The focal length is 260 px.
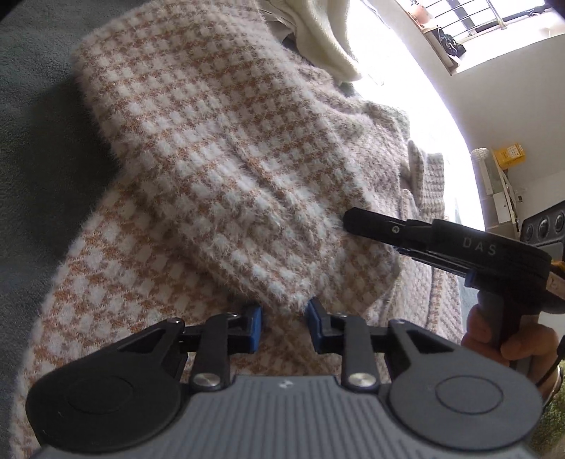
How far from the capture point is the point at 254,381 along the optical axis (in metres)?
0.06

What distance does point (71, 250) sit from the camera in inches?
3.88

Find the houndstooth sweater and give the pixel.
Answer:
(219, 148)

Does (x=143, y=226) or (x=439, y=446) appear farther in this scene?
(x=143, y=226)

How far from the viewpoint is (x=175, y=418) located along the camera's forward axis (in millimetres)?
45

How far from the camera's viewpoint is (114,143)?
0.364ft

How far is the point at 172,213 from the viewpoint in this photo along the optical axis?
0.12 metres

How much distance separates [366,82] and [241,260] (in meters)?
0.40

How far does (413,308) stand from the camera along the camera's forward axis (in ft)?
0.88

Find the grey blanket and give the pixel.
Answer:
(32, 141)

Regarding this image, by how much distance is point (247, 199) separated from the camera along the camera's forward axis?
141 millimetres

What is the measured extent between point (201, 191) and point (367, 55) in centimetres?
50.8

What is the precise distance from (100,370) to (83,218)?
0.286 ft

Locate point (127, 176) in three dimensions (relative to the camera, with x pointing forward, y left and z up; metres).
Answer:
(0.120, 0.083, 0.036)

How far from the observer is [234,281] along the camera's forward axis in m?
0.14

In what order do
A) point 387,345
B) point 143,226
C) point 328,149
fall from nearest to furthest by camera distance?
1. point 387,345
2. point 143,226
3. point 328,149

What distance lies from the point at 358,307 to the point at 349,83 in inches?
12.60

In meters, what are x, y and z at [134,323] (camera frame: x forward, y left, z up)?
(0.113, 0.074, -0.039)

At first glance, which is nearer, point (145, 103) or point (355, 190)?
point (145, 103)
